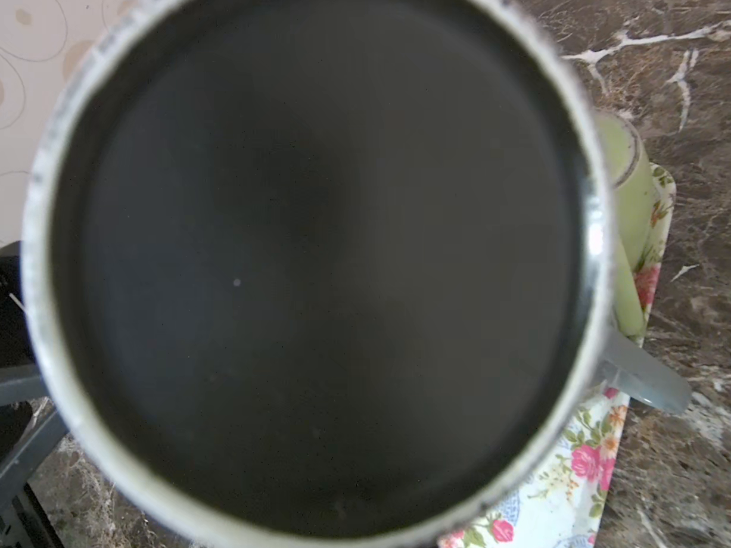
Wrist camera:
Of the spot at pixel column 646, row 450 and the spot at pixel column 51, row 0, the one with the larger depth is the spot at pixel column 51, row 0.
The segment joining the spot at pixel column 680, row 170 and the spot at pixel column 677, row 341 has a length of 117 mm.
The distance from the camera to the spot at pixel column 57, row 488 is 467 mm.
The distance from the camera to the spot at pixel column 677, row 341 is 261 mm.
